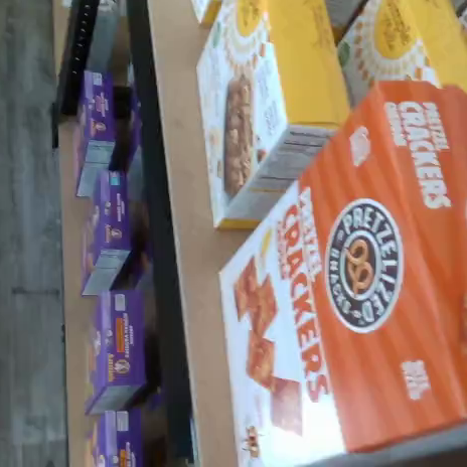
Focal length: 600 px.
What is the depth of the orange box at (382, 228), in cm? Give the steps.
Actual size ≈ 14.0 cm
Opposite edges: (369, 93), (403, 439)
Apparent size = √((403 − 369)² + (439 − 93)²) = 348 px
Distance from the camera = focal length × actual size / apparent size = 600 × 14.0 / 348 = 24.1 cm
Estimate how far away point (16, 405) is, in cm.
101.5
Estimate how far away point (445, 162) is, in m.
0.242
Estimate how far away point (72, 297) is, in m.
1.066
